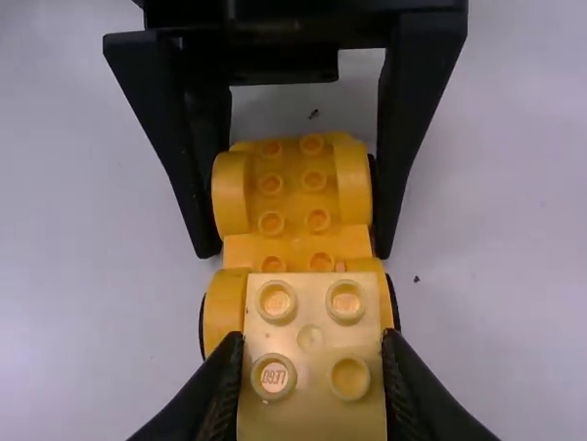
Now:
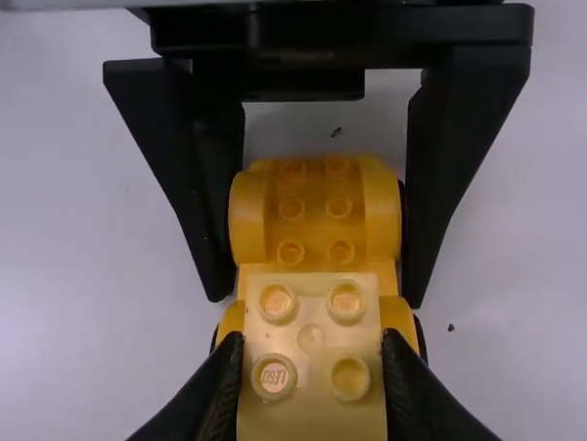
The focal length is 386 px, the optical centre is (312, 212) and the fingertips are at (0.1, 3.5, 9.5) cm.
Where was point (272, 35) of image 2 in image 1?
[246, 7]
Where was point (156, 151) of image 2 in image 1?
[150, 117]
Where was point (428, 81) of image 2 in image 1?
[388, 57]
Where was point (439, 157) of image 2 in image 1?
[391, 112]
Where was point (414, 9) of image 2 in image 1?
out of view
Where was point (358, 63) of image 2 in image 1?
[324, 36]
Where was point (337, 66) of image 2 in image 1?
[306, 39]
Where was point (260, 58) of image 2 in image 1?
[237, 32]
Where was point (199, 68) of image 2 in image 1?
[188, 45]
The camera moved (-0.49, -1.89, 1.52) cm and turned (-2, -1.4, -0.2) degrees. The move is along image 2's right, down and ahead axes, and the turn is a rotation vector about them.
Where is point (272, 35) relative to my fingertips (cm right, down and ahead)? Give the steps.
In image 1: (246, 7)
Lens distortion: small
Corrected for the turn = (246, 7) rotated by (2, 1.4, 0.2) degrees = (255, -10)
Disparity in y = -10 - 35 = -45 px
Pixels from centre = -10 - 212 = -222 px
Depth = (focal length * move down - pixels from centre * move ahead) / disparity = (386 * (-1.89) - (-222) * 1.52) / (-45) = (-729.54 - (-337.44)) / (-45) = -392.1 / (-45) = 8.7 cm
Right of the camera = (x - centre x) * depth / focal length = (272 - 312) * 8.7 / 386 = -0.9 cm
Down from the camera = (y - centre y) * depth / focal length = (35 - 212) * 8.7 / 386 = -4.0 cm
From the fingertips = (right, down, depth) - fingertips = (-0.9, -4.0, 8.7) - (0.1, 3.5, 9.5) = (-1.0, -7.5, -0.8) cm
Would the fingertips close on that exact spot? no
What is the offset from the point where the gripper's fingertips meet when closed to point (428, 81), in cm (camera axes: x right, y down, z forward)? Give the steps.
In image 1: (388, 57)
Lens distortion: small
Corrected for the turn = (388, 57) rotated by (2, 1.4, 0.2) degrees = (400, 41)
Disparity in y = 41 - 81 = -40 px
Pixels from centre = 41 - 212 = -171 px
Depth = (focal length * move down - pixels from centre * move ahead) / disparity = (386 * (-1.89) - (-171) * 1.52) / (-40) = (-729.54 - (-259.92)) / (-40) = -469.62 / (-40) = 11.7 cm
Right of the camera = (x - centre x) * depth / focal length = (428 - 312) * 11.7 / 386 = 3.5 cm
Down from the camera = (y - centre y) * depth / focal length = (81 - 212) * 11.7 / 386 = -4.0 cm
From the fingertips = (right, down, depth) - fingertips = (3.5, -4.0, 11.7) - (0.1, 3.5, 9.5) = (3.4, -7.5, 2.2) cm
Would the fingertips close on that exact spot? no
